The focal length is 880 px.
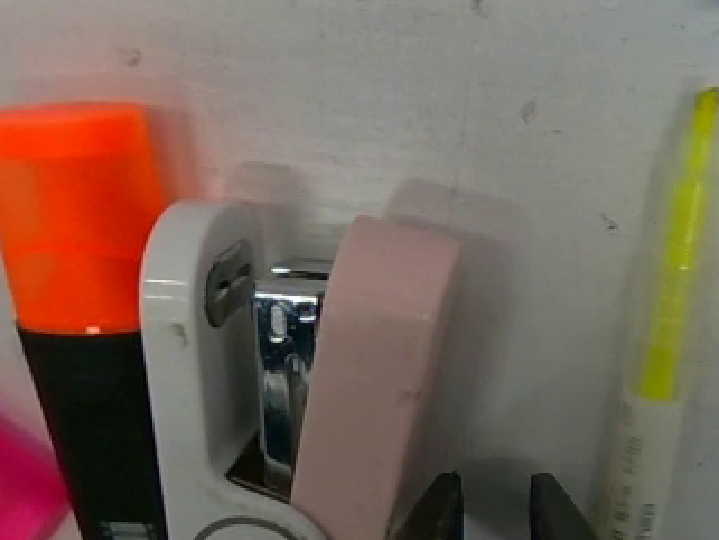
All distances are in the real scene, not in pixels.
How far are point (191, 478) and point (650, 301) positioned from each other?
7.4 cm

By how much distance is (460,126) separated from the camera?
0.133 meters

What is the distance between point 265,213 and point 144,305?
0.028m

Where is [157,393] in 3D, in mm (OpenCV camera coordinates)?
(-28, 18, 129)

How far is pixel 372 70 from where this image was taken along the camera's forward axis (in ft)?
0.441

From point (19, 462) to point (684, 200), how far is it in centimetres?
12.2

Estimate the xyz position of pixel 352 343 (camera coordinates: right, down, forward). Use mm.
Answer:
(-1, 10, 123)

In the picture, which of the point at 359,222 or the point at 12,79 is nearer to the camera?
the point at 359,222

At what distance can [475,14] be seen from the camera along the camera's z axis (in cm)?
12.8

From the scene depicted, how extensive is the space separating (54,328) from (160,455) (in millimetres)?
27

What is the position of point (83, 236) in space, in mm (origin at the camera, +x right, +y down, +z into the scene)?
(-40, -4, 138)

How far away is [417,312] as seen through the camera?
0.121 m

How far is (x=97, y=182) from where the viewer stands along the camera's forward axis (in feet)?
0.454

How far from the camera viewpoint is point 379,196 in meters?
0.139

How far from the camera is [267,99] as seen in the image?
0.140 metres

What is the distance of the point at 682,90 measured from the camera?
12.3 cm

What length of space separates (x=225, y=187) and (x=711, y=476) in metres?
0.092

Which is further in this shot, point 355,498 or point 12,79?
point 12,79

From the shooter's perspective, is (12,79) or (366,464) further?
(12,79)

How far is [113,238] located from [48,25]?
0.112 feet

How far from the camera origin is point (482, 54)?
0.129 meters
